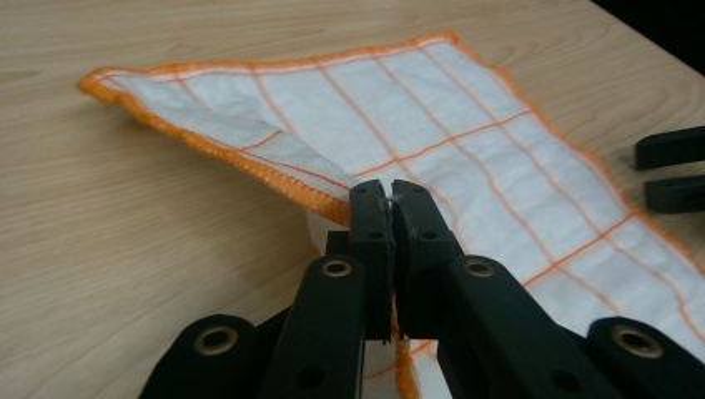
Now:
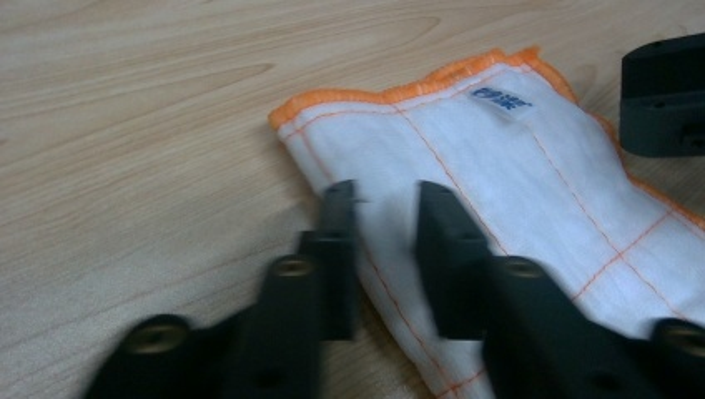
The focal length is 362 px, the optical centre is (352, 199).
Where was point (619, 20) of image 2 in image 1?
[534, 27]
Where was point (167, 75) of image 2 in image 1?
[270, 29]
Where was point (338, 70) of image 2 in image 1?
[359, 35]
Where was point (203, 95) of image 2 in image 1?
[289, 39]
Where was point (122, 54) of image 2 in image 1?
[245, 18]
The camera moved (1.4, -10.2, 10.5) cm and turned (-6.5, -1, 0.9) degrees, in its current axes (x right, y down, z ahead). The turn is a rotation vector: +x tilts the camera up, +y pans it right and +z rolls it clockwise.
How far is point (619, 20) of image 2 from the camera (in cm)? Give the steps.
Same point in image 1: (534, 27)
Lens distortion: small
Without the rotation = (534, 27) rotated by (6.5, 1, -0.9) degrees = (551, -32)
Parallax in x = 551 - 619 = -68 px
Pixels from centre = 551 - 352 = 199 px
Depth = (focal length × move right - pixels from centre × move ahead) / parallax = (362 × 1.4 - 199 × 10.5) / (-68) = (506.8 - 2089.5) / (-68) = -1582.7 / (-68) = 23.3 cm
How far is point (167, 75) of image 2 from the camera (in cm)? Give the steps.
Same point in image 1: (270, 29)
Lens distortion: small
Without the rotation = (270, 29) rotated by (6.5, 1, -0.9) degrees = (269, -22)
Parallax in x = 269 - 167 = 102 px
Pixels from centre = 269 - 352 = -83 px
Depth = (focal length × move right - pixels from centre × move ahead) / parallax = (362 × 1.4 - (-83) × 10.5) / 102 = (506.8 - (-871.5)) / 102 = 1378.3 / 102 = 13.5 cm
